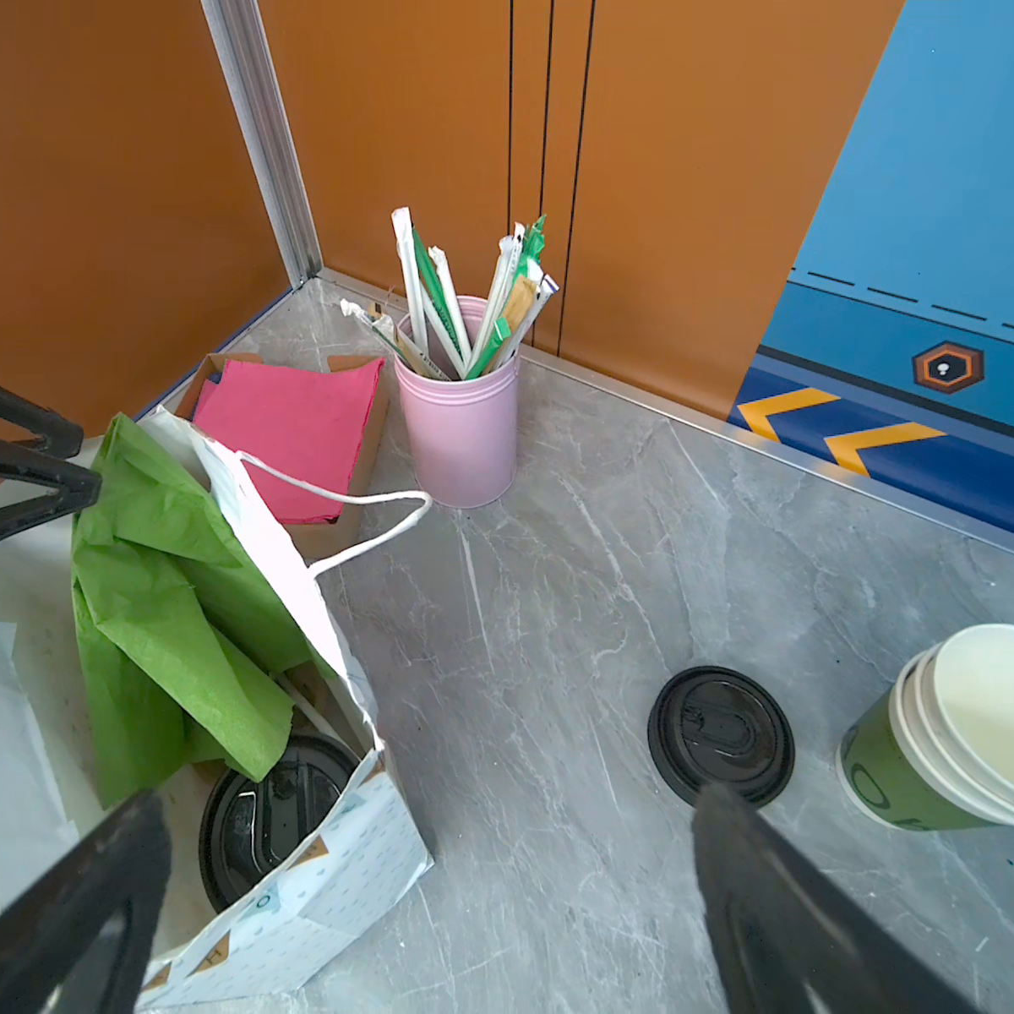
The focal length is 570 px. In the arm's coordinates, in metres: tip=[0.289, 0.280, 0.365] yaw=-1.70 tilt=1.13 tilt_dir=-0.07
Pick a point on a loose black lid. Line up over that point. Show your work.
Loose black lid: pixel (719, 737)
Where the gripper would land: (488, 925)
Offset right in the picture ≈ 0.163 m
Offset up in the picture ≈ 0.093 m
Picture right, in the arm's axes = (cos(yaw), sin(yaw)) = (cos(-1.70), sin(-1.70)) = (-0.129, -0.992)
Picture up, in the arm's axes = (-sin(yaw), cos(yaw)) = (0.992, -0.129)
Move = offset right × picture right + offset up × picture up = 0.163 × (-0.129, -0.992) + 0.093 × (0.992, -0.129) = (0.071, -0.174) m
New position = tip + move = (0.289, 0.280) + (0.071, -0.174) = (0.360, 0.106) m
Distance to move = √(0.071² + (-0.174)²) = 0.188 m
Lined up before moving (within 0.02 m)? 0.188 ≥ 0.02, so no
